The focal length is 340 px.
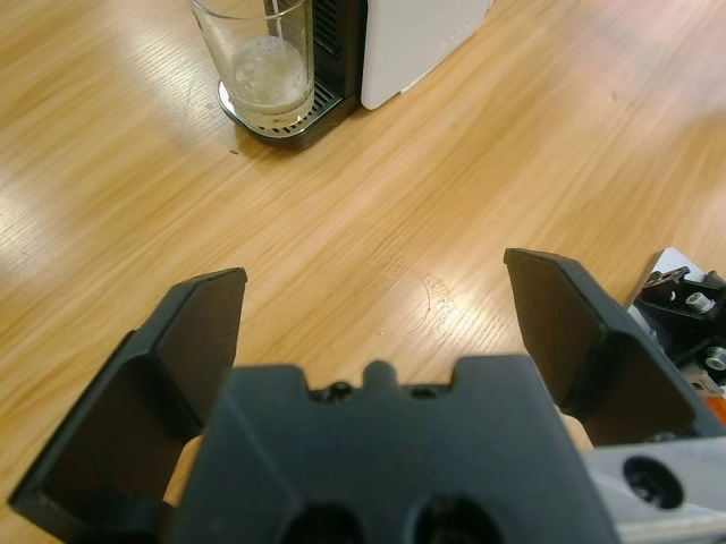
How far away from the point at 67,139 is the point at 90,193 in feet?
0.184

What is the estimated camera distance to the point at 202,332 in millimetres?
92

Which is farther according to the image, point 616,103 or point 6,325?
point 616,103

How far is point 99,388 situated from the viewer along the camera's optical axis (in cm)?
6.4

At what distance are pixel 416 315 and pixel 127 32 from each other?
36.9 cm

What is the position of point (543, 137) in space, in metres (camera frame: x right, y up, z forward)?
(0.165, 0.149, 0.321)

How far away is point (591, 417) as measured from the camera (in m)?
0.083

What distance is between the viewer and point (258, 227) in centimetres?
26.4

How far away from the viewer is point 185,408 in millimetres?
82

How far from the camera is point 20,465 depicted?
0.202 meters

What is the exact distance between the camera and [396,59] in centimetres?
26.9

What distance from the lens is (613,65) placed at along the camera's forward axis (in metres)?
0.360

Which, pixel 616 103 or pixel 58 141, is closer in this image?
pixel 58 141

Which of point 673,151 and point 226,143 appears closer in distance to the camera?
point 226,143

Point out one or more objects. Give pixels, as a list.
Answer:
- clear glass [260,65]

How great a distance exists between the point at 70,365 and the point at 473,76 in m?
0.416

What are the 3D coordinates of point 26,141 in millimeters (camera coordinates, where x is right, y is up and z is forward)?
(-279, 124, 262)

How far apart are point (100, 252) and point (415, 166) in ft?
0.841
